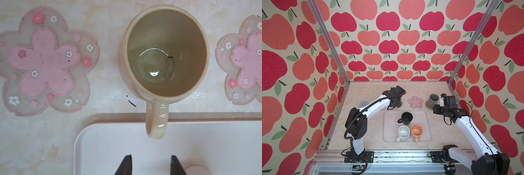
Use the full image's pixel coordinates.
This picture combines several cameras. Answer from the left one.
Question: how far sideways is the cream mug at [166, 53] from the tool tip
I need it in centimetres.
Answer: 2.7 cm right

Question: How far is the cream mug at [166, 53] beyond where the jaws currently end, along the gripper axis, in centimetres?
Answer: about 15.4 cm

